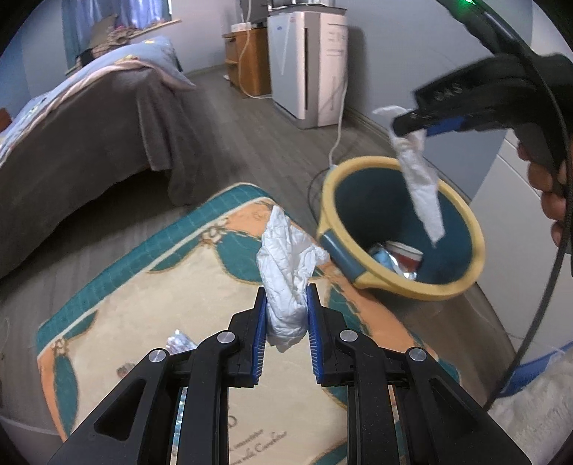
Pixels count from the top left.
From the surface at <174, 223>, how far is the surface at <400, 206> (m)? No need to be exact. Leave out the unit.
0.41
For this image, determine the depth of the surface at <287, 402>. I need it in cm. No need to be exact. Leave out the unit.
18
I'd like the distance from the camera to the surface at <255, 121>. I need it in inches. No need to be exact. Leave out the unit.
42
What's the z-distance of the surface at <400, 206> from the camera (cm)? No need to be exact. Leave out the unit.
41
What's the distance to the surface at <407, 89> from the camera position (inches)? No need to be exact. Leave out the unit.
25
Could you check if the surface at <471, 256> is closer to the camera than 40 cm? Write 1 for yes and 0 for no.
1
